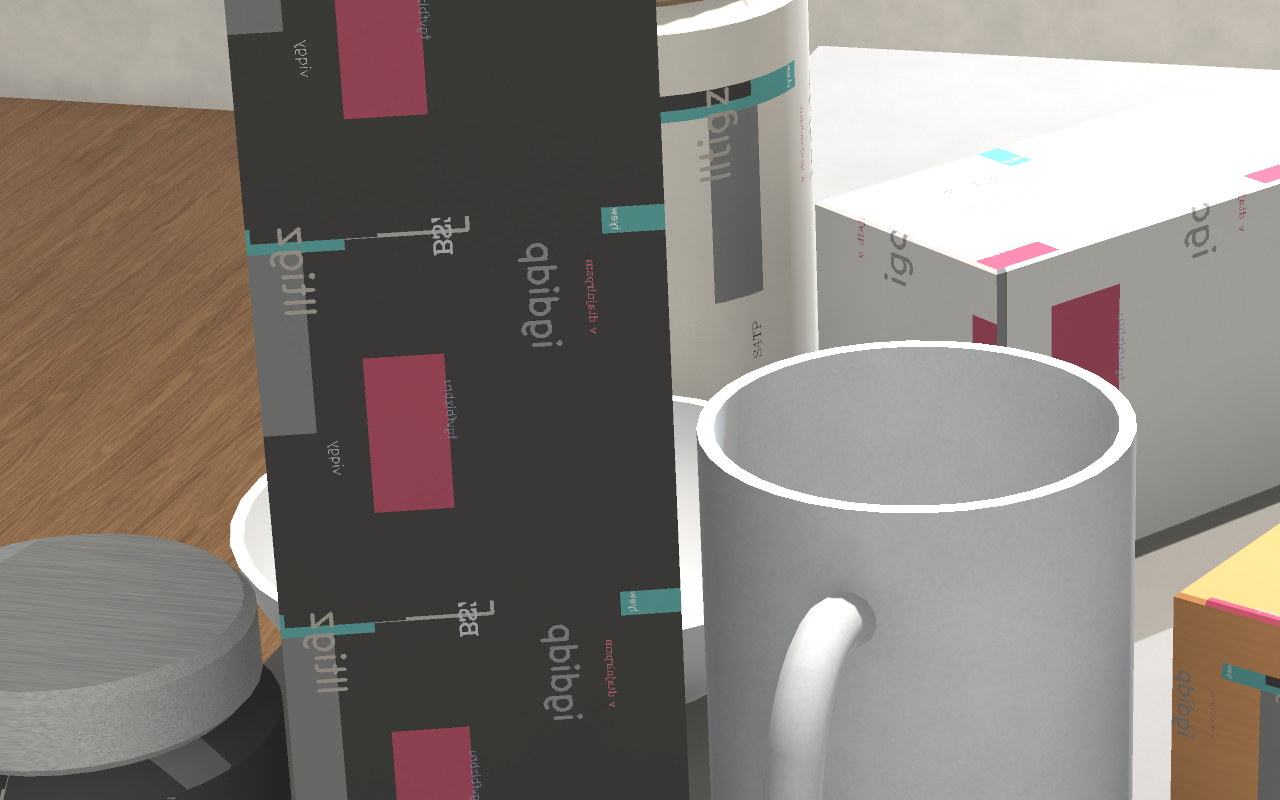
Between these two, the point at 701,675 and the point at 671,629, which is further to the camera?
the point at 701,675

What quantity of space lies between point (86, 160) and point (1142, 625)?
115.95 inches

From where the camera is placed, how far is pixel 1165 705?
770mm

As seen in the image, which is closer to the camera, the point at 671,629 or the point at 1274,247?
the point at 671,629

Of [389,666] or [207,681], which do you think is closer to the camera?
[389,666]

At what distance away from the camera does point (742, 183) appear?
0.844 m

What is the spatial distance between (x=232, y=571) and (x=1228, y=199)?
0.316m

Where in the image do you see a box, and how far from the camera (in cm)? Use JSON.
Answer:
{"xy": [1096, 279], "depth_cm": 81.2}

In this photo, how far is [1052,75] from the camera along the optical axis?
1179mm

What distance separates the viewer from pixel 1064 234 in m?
0.812

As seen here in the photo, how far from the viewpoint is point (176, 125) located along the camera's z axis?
3.751 meters

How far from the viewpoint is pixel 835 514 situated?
612mm

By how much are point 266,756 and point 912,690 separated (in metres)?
0.113

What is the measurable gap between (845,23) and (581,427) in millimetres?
3089

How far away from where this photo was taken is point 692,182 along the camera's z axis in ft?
2.749

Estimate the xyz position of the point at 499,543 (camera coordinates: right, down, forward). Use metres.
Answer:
(-0.019, 0.020, 0.494)

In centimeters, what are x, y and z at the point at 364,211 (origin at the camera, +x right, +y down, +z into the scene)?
(-3.6, -2.5, 47.5)

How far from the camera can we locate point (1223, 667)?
0.656 m
